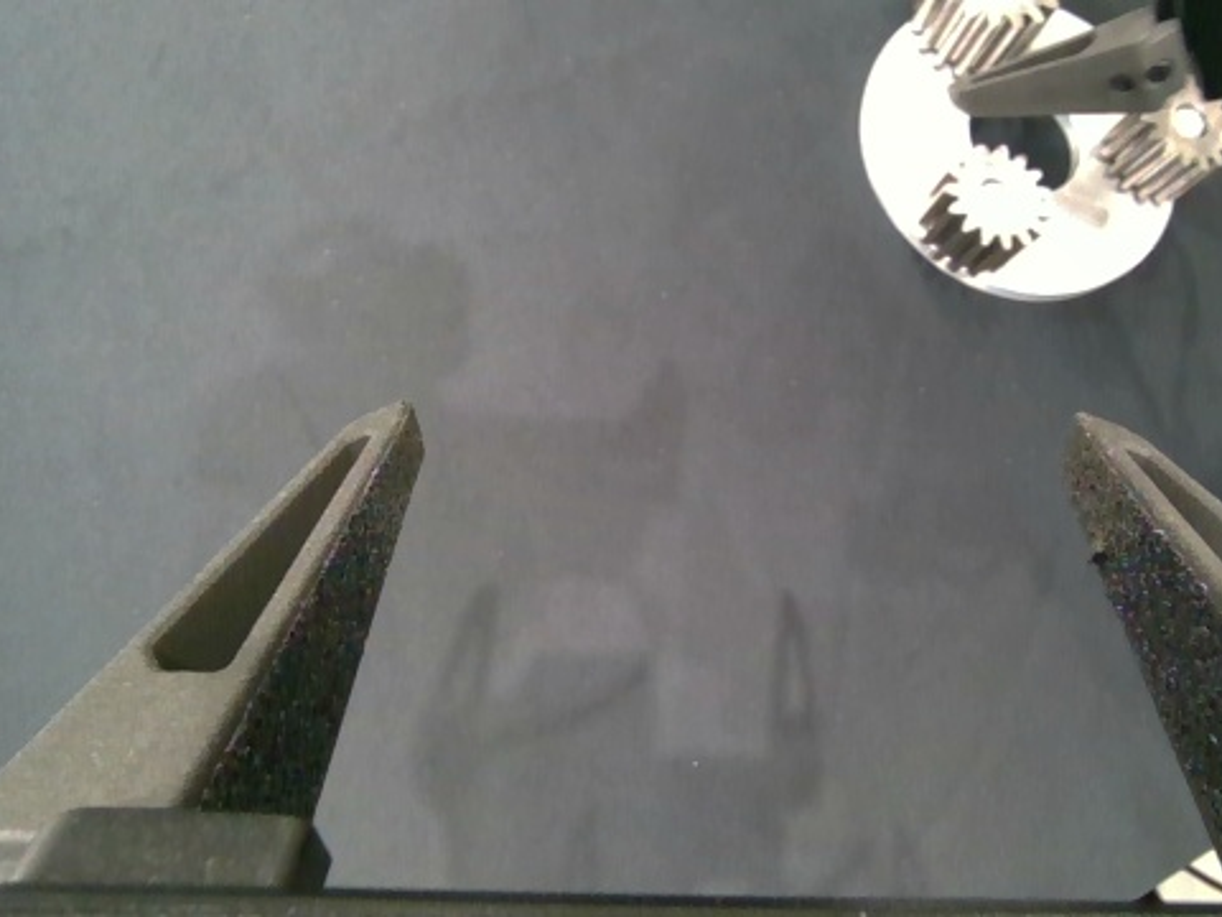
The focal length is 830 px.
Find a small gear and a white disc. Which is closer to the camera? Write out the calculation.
Small gear: at (986, 217), depth: about 26.2 cm
White disc: at (1106, 230), depth: about 29.5 cm
Comparison: 26.2 < 29.5
Answer: small gear
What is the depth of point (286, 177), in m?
0.270
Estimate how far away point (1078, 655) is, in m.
0.279
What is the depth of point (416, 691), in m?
0.244
